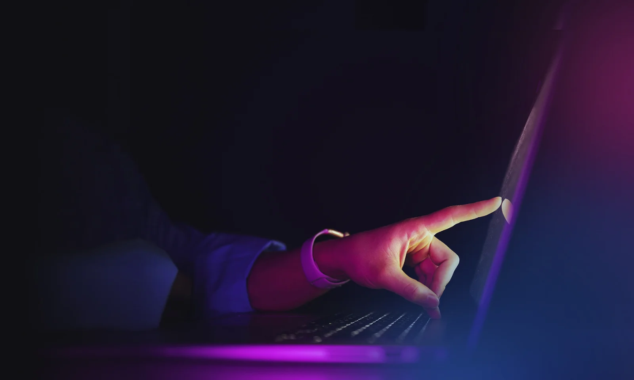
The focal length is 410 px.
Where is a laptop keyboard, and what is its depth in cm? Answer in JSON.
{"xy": [361, 329], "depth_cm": 26.9}
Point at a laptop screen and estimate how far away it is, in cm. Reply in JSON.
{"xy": [512, 195], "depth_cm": 24.7}
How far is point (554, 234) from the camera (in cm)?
21.3
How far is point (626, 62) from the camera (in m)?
0.20
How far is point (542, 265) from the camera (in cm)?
21.7
